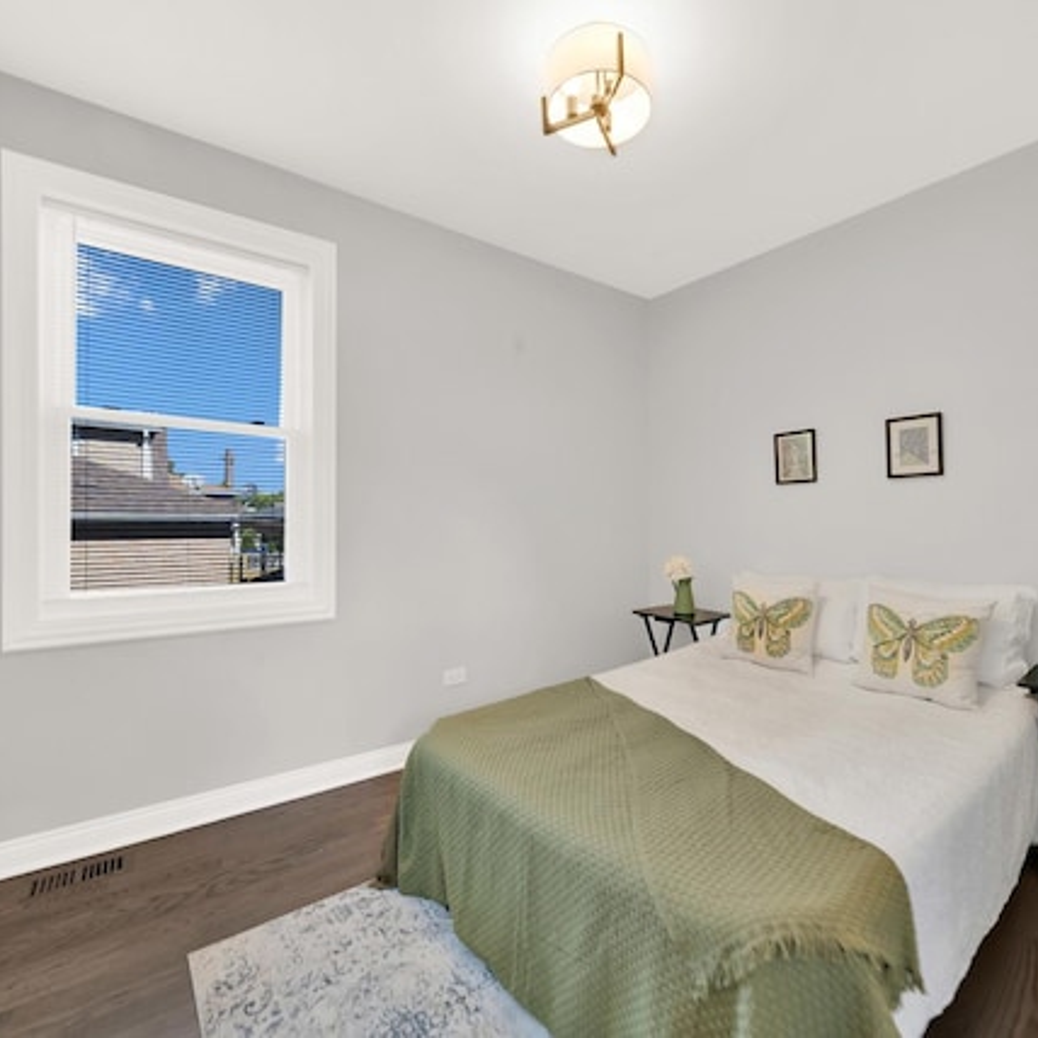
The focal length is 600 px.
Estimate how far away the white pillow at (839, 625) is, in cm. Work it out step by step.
Edges: (844, 578), (836, 662)
Physical span ≈ 39.6 cm
Span in the image = √((844 - 836)² + (662 - 578)²) = 84 px
Depth = focal length · physical span / span in the image = 600 · 39.6 / 84 = 282.9 cm
